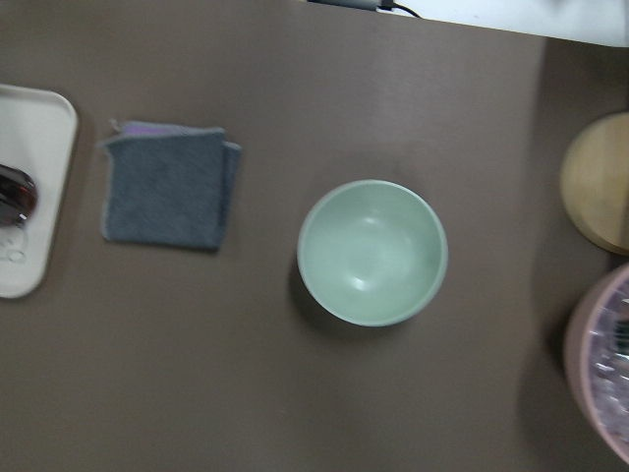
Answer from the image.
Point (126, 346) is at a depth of 46.4 centimeters.
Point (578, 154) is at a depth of 47.0 centimeters.
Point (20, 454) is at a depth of 45.6 centimeters.
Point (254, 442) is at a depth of 45.3 centimeters.
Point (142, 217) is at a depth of 46.5 centimeters.
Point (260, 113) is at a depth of 48.3 centimeters.
